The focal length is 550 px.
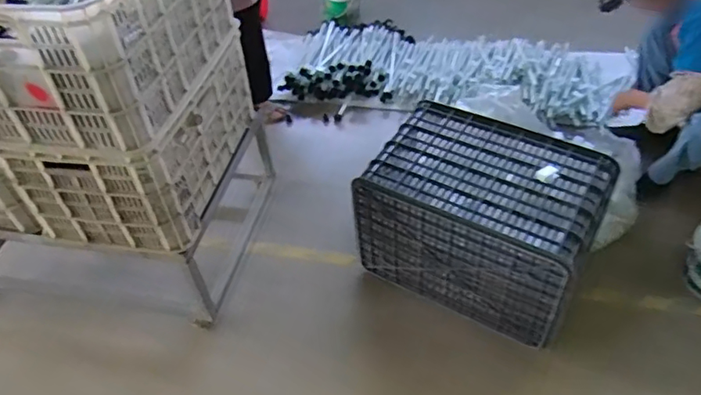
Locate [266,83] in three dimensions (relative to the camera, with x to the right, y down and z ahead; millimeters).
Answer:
(-373, -505, 2446)

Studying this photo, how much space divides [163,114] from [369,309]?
3.149 ft

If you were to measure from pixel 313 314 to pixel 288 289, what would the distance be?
11.9cm

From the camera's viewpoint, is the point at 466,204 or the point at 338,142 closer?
the point at 466,204

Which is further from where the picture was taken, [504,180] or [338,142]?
[338,142]

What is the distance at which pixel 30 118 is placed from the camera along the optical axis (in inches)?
44.67

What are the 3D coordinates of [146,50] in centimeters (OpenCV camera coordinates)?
(-41.4, -29.8, 111.9)

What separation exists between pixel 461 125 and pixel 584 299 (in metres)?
0.649

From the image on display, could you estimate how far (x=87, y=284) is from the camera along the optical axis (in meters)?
1.961

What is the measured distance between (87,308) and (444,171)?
4.413 feet

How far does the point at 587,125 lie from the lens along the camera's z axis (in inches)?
88.05

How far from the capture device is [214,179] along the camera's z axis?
59.53 inches

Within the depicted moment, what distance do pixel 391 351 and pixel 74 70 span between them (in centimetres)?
125.3

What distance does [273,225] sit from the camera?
6.285ft

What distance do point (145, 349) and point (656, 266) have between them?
173.4cm

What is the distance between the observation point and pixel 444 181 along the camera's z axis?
1.516m

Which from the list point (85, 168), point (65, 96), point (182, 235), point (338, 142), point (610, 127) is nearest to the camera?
point (65, 96)

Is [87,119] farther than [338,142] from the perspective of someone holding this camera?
No

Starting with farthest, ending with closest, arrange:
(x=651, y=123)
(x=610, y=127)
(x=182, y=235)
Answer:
(x=610, y=127), (x=651, y=123), (x=182, y=235)

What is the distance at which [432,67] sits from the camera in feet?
8.160

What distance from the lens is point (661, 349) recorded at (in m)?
1.492

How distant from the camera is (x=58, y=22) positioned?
3.107 feet

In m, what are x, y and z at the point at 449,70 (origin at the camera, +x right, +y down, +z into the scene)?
(0.438, -0.559, 2.440)
